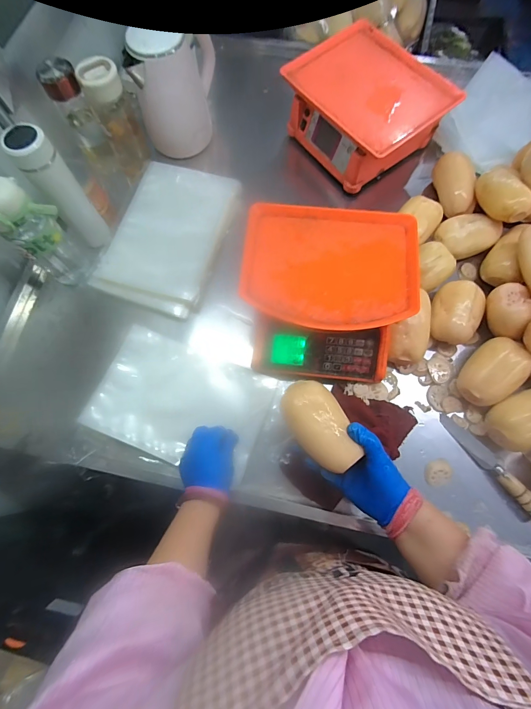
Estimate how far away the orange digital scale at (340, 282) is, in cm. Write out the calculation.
Endpoints: (238, 292), (420, 292)
True size ~ 32.6 cm
Size in pixels = 420 - 238 = 182 px
Focal length ~ 320 px
Depth = focal length * true size / size in pixels = 320 * 32.6 / 182 = 57.3 cm
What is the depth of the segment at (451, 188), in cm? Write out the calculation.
Endpoints: (453, 151), (453, 217)
True size ~ 13.6 cm
Size in pixels = 217 - 151 = 66 px
Depth = focal length * true size / size in pixels = 320 * 13.6 / 66 = 65.9 cm
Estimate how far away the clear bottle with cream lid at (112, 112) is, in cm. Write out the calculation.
Endpoints: (88, 57), (141, 175)
True size ~ 26.2 cm
Size in pixels = sqrt((141 - 88)**2 + (175 - 57)**2) = 129 px
Depth = focal length * true size / size in pixels = 320 * 26.2 / 129 = 65.0 cm
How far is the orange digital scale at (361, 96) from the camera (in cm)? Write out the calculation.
Endpoints: (310, 49), (414, 153)
True size ~ 31.8 cm
Size in pixels = sqrt((414 - 310)**2 + (153 - 49)**2) = 147 px
Depth = focal length * true size / size in pixels = 320 * 31.8 / 147 = 69.2 cm
